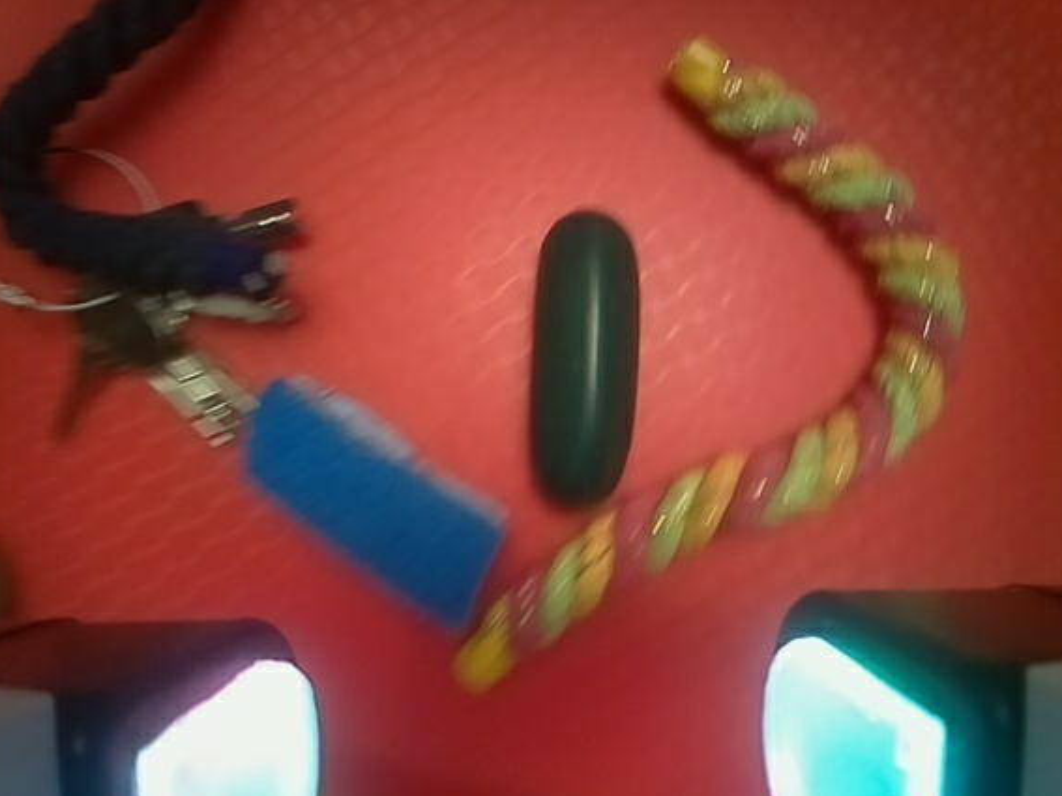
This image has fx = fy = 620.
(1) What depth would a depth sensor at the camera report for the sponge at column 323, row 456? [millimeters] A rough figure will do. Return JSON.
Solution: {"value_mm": 163}
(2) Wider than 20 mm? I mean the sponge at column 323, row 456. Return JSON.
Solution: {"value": true}
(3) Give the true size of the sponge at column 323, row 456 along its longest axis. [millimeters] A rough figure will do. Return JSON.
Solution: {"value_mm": 75}
